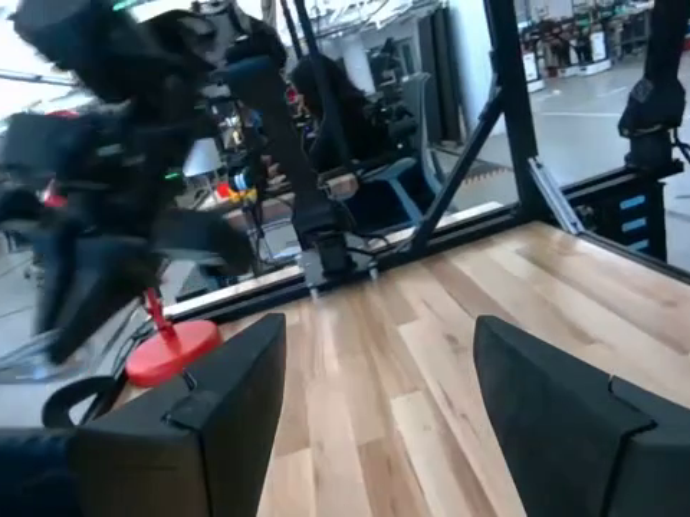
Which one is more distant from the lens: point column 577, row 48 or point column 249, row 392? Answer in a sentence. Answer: Of the two, point column 577, row 48 and point column 249, row 392, the farther is point column 577, row 48.
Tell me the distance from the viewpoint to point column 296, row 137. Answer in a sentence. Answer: The camera sees point column 296, row 137 at a depth of 0.673 metres.
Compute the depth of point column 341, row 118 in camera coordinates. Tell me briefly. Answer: Point column 341, row 118 sits 2.104 metres from the camera.
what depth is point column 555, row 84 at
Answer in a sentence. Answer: Relative to the camera, point column 555, row 84 sits at a depth of 5.175 metres.
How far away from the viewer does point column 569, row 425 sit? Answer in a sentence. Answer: Point column 569, row 425 has a depth from the camera of 0.070 metres.
